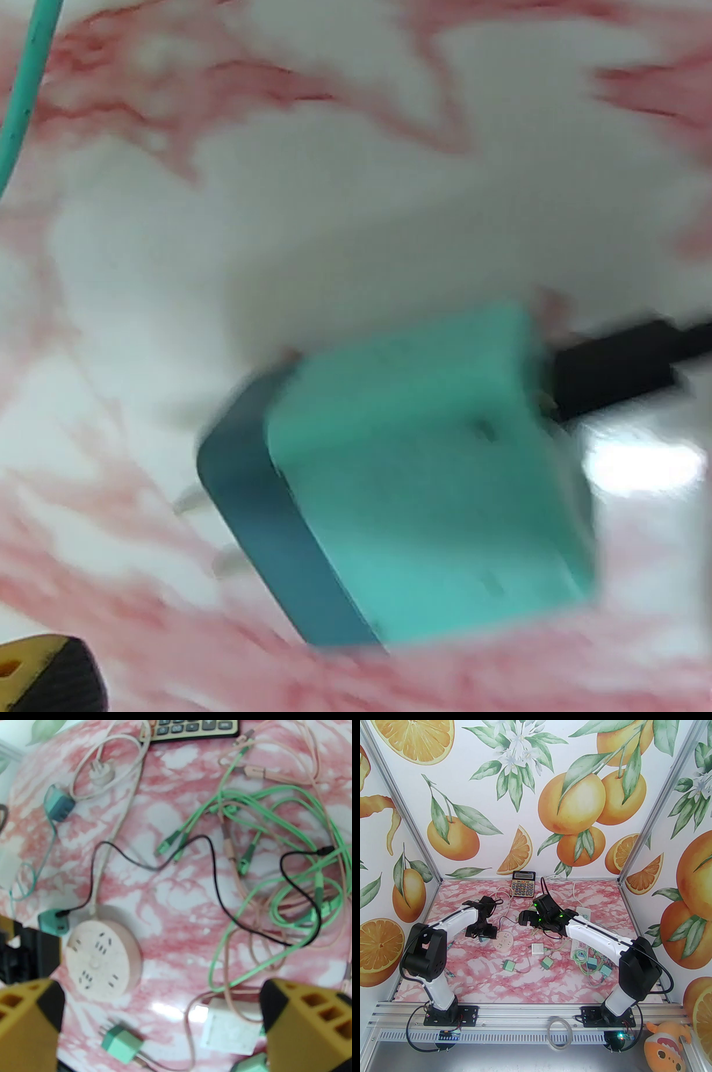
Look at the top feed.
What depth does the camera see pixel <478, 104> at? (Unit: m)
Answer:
0.101 m from the camera.
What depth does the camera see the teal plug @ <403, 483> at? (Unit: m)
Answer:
0.093 m from the camera.
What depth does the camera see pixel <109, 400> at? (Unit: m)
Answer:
0.133 m from the camera.
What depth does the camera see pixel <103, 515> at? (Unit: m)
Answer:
0.146 m from the camera.
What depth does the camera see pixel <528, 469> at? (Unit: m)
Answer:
0.089 m from the camera.
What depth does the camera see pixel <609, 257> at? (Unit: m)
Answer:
0.106 m from the camera.
